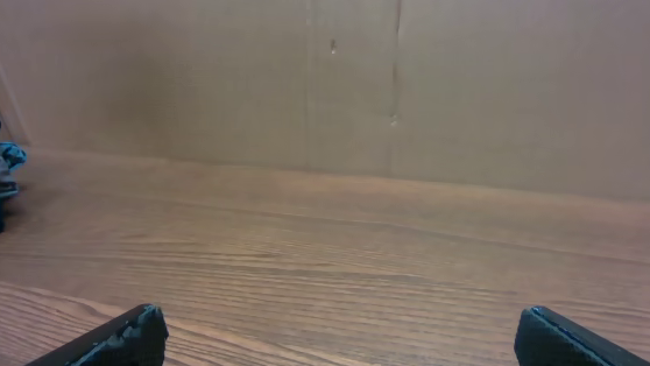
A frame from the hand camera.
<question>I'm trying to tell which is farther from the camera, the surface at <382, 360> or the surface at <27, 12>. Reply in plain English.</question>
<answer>The surface at <27, 12> is the farther one.</answer>
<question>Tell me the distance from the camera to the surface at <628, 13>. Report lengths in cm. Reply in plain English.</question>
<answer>About 46.1 cm from the camera.</answer>
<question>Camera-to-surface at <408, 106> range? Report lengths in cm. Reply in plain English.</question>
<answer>It's roughly 59.0 cm from the lens.</answer>
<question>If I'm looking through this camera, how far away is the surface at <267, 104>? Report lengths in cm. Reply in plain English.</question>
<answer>65.9 cm from the camera.</answer>
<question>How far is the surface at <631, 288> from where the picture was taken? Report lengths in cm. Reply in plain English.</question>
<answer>The depth is 36.4 cm.</answer>
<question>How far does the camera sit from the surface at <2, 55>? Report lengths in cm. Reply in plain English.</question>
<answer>The surface at <2, 55> sits about 79.2 cm away.</answer>
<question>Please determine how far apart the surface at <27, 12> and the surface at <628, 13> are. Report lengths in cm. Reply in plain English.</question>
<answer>Straight line: 98.4 cm.</answer>
